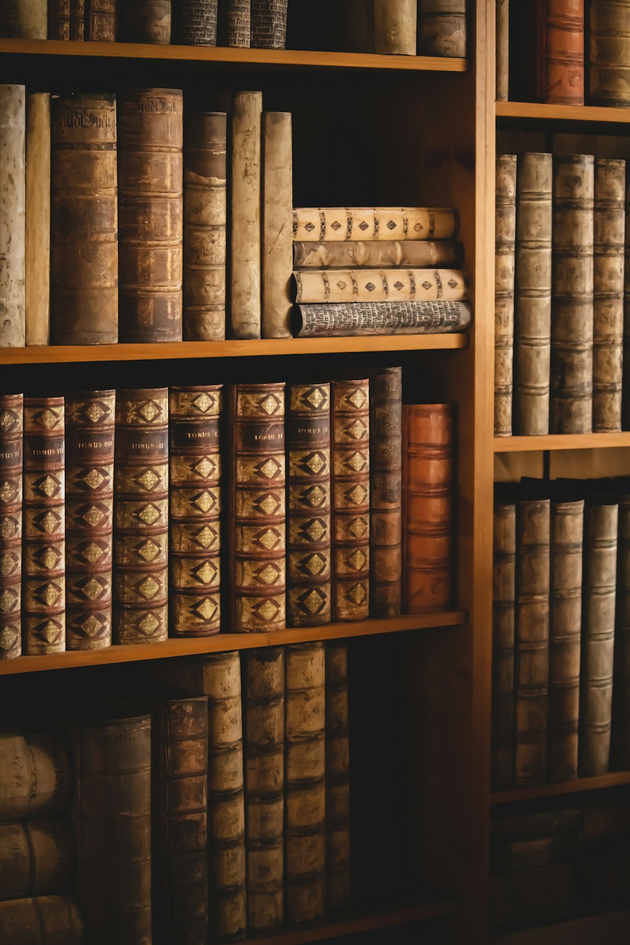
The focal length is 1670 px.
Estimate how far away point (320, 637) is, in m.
2.09
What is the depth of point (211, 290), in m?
2.00
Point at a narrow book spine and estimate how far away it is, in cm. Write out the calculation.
Pixel: (90, 517)
Endpoints: (88, 647), (90, 392)
Apparent size = √((90 - 88)² + (647 - 392)²) = 255 px
True size ≈ 30.0 cm
Distance = focal length · true size / apparent size = 1670 · 30.0 / 255 = 196.5 cm
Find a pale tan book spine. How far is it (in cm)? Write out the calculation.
Pixel: (247, 215)
Endpoints: (245, 337), (247, 92)
Apparent size = √((247 - 245)² + (337 - 92)²) = 245 px
True size ≈ 29.5 cm
Distance = focal length · true size / apparent size = 1670 · 29.5 / 245 = 201.1 cm
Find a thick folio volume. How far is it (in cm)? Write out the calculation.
Pixel: (141, 516)
Endpoints: (141, 642), (143, 391)
Apparent size = √((143 - 141)² + (642 - 391)²) = 251 px
True size ≈ 30.0 cm
Distance = focal length · true size / apparent size = 1670 · 30.0 / 251 = 199.6 cm
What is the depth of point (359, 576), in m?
2.12
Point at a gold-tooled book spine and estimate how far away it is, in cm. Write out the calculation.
Pixel: (264, 788)
Endpoints: (262, 649), (264, 933)
Apparent size = √((264 - 262)² + (933 - 649)²) = 284 px
True size ≈ 35.6 cm
Distance = focal length · true size / apparent size = 1670 · 35.6 / 284 = 209.3 cm
